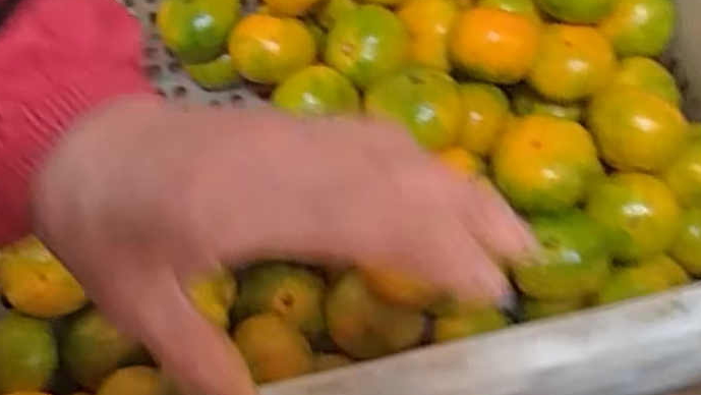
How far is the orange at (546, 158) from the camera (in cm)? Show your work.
Opposite edges: (490, 168), (603, 168)
Real span: about 7.7 cm
Span in the image = 603 - 490 = 113 px
Focal length: about 800 px
Depth = focal length * real span / span in the image = 800 * 7.7 / 113 = 54.5 cm
